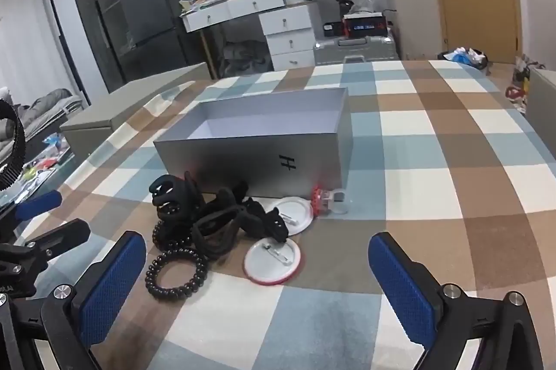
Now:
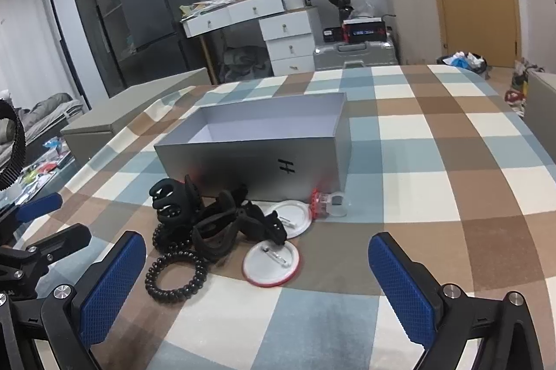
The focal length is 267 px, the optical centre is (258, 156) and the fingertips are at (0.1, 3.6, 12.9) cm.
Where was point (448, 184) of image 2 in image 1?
[450, 181]
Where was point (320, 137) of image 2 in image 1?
[321, 133]
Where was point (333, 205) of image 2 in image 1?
[334, 202]
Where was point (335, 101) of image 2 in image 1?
[336, 96]
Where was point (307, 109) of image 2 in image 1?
[308, 104]
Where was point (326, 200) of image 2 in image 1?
[328, 197]
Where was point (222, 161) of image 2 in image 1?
[222, 158]
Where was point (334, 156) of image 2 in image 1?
[335, 152]
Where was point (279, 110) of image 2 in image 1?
[279, 105]
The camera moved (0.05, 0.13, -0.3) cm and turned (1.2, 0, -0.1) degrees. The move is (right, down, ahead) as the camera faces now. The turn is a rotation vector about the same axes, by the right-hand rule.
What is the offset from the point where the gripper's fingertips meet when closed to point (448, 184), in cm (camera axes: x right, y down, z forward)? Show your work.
Match in image 1: (450, 181)
Lens distortion: too large to triangulate
Estimated depth ~ 18.6 cm
Right of the camera ~ 16.3 cm
Down from the camera ~ 2.4 cm
Offset = (right, down, depth) - fingertips = (16.3, 2.4, 18.6) - (0.1, 3.6, 12.9) = (16.2, -1.2, 5.7) cm
Between the fingers? no
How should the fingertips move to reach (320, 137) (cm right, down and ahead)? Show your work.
Match in image 1: (321, 133)
Lens distortion: small
Corrected for the turn = (321, 133) rotated by (-1.2, 0, 0.1) degrees = (321, 139)
Shift in y = 139 - 137 = 2 px, too small to triangulate
Estimated depth ~ 19.2 cm
Right of the camera = (x - centre x) * depth / focal length = (320 - 258) * 19.2 / 267 = 4.5 cm
Down from the camera = (y - centre y) * depth / focal length = (137 - 156) * 19.2 / 267 = -1.4 cm
Offset = (right, down, depth) - fingertips = (4.5, -1.4, 19.2) - (0.1, 3.6, 12.9) = (4.4, -5.0, 6.3) cm
Between the fingers? no
